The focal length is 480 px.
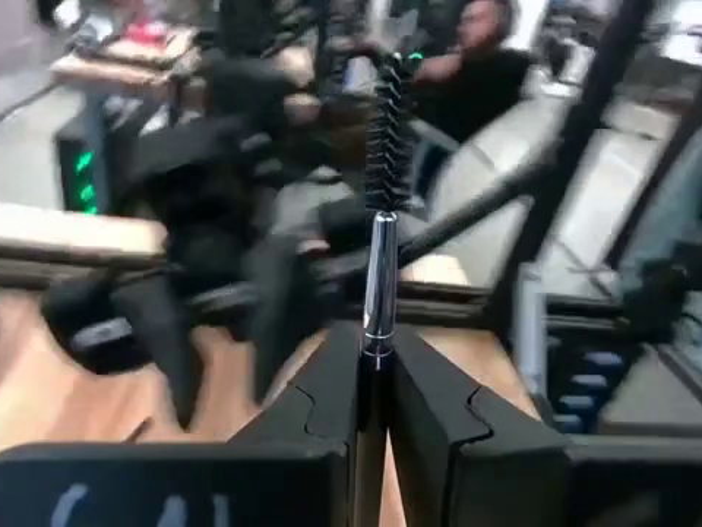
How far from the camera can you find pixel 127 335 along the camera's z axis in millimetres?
245

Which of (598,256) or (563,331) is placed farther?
(598,256)

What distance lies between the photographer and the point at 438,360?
0.09 meters

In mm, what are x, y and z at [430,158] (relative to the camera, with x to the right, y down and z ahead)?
(332, -438, 2002)

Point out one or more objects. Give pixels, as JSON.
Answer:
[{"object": "spoolie wand", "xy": [378, 220]}]

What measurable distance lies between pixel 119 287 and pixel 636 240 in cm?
262.3

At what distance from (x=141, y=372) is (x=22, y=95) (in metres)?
3.82

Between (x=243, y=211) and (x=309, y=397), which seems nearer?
(x=309, y=397)

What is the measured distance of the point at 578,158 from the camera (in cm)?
50.1

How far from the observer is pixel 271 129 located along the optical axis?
288mm

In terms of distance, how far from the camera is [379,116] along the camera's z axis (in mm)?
92

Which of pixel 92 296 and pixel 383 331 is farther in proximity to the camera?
pixel 92 296

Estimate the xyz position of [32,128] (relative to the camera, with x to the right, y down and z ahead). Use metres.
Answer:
(-2.036, -0.866, 2.936)

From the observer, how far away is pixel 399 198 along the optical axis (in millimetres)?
95

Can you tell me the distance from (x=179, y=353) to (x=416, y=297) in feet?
1.52

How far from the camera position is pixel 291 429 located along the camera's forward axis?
60 millimetres

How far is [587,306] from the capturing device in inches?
27.41

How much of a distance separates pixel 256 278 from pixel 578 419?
677 millimetres
